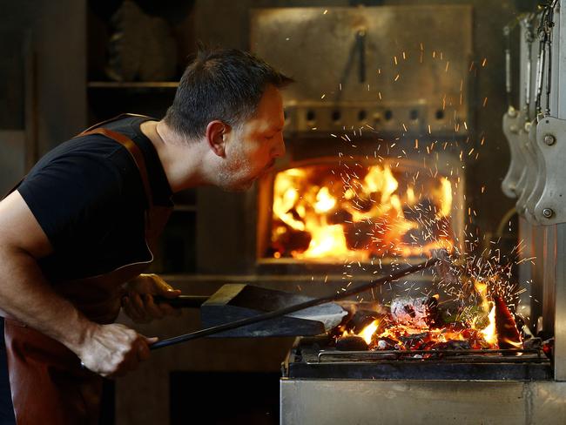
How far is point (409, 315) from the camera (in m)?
2.857
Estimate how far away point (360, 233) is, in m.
4.820
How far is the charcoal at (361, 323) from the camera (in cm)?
284.0
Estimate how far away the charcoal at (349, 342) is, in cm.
265.0
